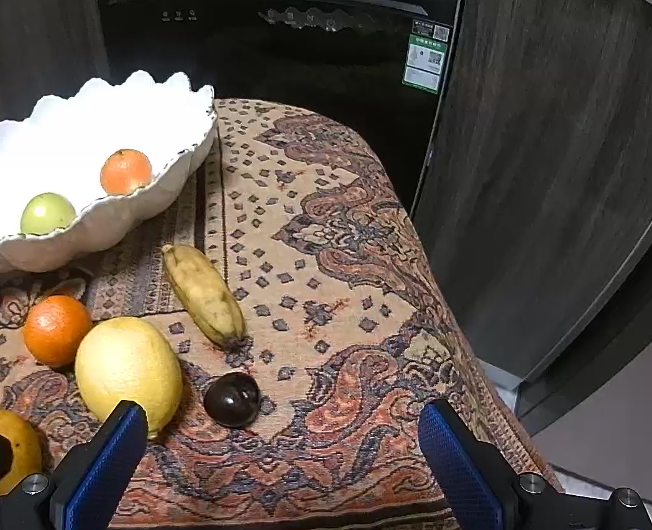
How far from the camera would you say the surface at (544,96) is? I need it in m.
0.354
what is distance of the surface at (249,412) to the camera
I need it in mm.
175
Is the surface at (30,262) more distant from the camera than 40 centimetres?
No
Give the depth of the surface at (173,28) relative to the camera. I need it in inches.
19.0
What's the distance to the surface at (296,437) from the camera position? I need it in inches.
7.2
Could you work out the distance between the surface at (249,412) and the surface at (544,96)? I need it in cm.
43.1
